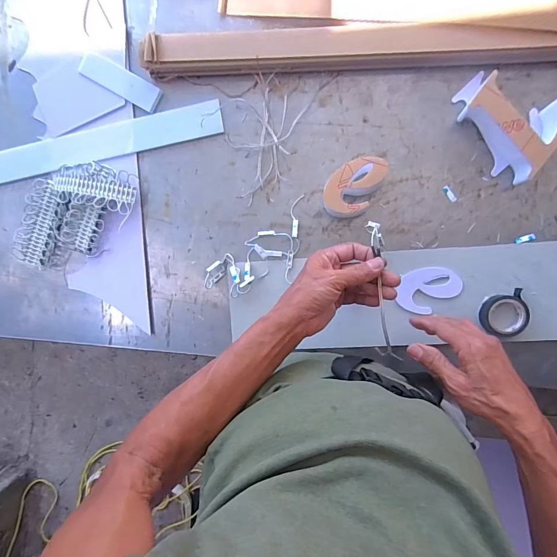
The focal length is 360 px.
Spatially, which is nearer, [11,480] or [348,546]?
[348,546]

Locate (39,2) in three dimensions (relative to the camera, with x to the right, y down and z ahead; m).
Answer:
(-0.378, -0.434, 0.589)

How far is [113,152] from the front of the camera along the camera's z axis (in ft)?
1.882

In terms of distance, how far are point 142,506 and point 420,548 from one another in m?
0.220

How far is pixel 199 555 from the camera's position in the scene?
0.226 metres

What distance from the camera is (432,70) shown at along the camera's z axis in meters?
0.515

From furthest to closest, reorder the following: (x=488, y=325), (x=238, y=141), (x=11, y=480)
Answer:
1. (x=11, y=480)
2. (x=238, y=141)
3. (x=488, y=325)

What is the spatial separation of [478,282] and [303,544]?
433 millimetres

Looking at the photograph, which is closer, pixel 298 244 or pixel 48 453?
pixel 298 244

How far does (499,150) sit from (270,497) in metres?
0.520

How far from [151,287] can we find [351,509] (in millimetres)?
437

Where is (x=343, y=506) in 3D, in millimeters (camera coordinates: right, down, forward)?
(51, 180, 274)

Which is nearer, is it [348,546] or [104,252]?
[348,546]

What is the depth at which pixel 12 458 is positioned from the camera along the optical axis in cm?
143.0

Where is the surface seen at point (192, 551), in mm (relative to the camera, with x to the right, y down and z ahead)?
(-57, 181, 228)

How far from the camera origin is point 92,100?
22.64 inches

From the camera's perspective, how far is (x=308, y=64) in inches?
21.03

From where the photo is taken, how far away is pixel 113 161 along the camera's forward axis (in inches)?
22.41

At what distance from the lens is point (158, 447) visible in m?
0.347

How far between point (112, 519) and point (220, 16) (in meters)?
0.648

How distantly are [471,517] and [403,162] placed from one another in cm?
43.7

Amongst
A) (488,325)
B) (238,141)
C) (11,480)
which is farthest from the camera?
(11,480)

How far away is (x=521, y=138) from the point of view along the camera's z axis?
46.7cm
